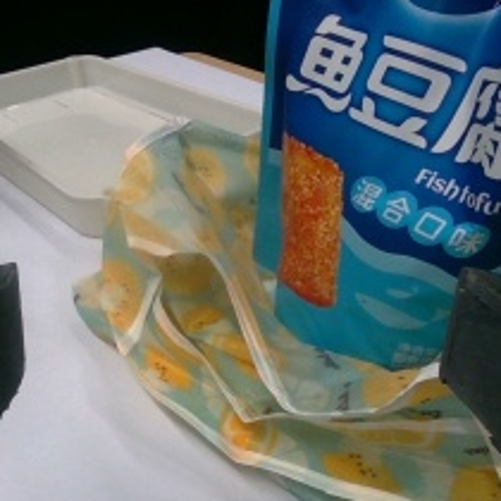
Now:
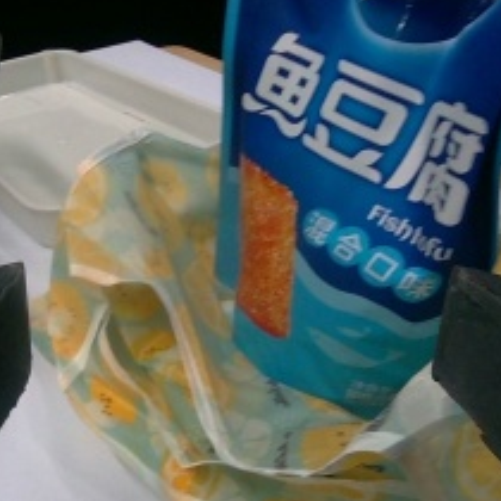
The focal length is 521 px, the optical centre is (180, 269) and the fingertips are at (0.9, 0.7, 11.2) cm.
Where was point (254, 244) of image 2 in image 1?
[299, 218]
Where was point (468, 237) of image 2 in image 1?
out of view
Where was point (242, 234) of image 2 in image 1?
[284, 212]
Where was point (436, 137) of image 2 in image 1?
[481, 100]
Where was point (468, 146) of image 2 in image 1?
out of view
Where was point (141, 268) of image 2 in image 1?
[193, 241]
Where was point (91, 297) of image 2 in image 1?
[145, 270]
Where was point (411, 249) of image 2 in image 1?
[460, 206]
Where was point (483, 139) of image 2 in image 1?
out of view
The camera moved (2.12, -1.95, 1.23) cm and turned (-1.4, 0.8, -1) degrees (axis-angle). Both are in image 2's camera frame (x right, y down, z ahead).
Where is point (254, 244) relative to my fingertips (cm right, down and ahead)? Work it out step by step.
Same point in image 1: (299, 218)
Lens distortion: small
With the camera's turn undone = (299, 218) rotated by (1.4, -0.8, 1) degrees = (293, 207)
Parallax in x = 293 − 254 = 39 px
Pixels from centre = 293 − 180 = 113 px
Depth = (focal length × move right − pixels from centre × move ahead) / parallax = (521 × 2.12 − 113 × 1.23) / 39 = (1104.52 − 138.99) / 39 = 965.53 / 39 = 24.8 cm
Right of the camera = (x − centre x) × depth / focal length = (254 − 180) × 24.8 / 521 = 3.5 cm
Down from the camera = (y − centre y) × depth / focal length = (244 − 269) × 24.8 / 521 = -1.2 cm
From the fingertips = (right, down, depth) − fingertips = (3.5, -1.2, 24.8) − (0.9, 0.7, 11.2) = (2.6, -1.9, 13.6) cm
Would closing now pinch that exact spot? no
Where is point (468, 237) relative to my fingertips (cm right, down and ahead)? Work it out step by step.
Same point in image 1: out of view, so can't triangulate
Estimated depth ≈ 16.6 cm
Right of the camera = (x − centre x) × depth / focal length = (468 − 180) × 16.6 / 521 = 9.2 cm
Down from the camera = (y − centre y) × depth / focal length = (237 − 269) × 16.6 / 521 = -1.0 cm
From the fingertips = (right, down, depth) − fingertips = (9.2, -1.0, 16.6) − (0.9, 0.7, 11.2) = (8.3, -1.7, 5.4) cm
Would closing now pinch that exact spot? no
